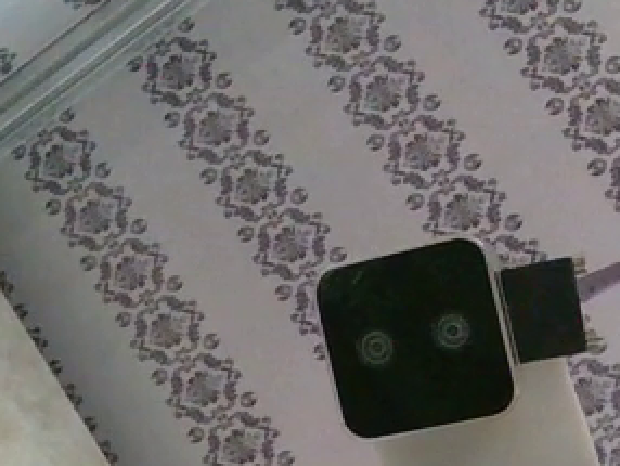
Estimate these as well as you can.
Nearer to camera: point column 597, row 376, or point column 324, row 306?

Point column 324, row 306, by the look of it.

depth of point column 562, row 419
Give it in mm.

Depth: 192 millimetres.

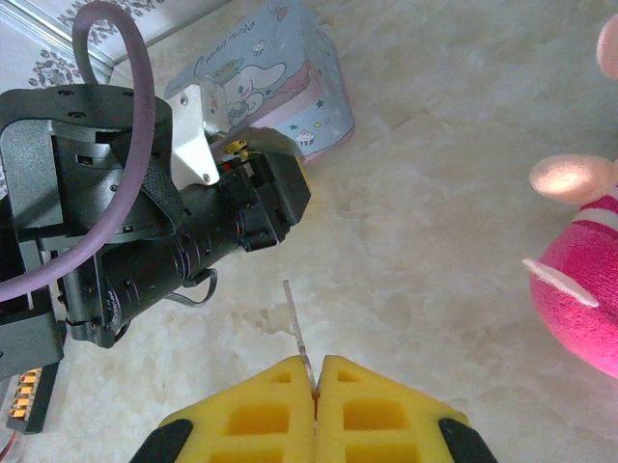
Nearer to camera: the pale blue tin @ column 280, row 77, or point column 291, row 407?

Point column 291, row 407, by the look of it.

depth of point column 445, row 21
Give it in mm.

Depth: 312 millimetres.

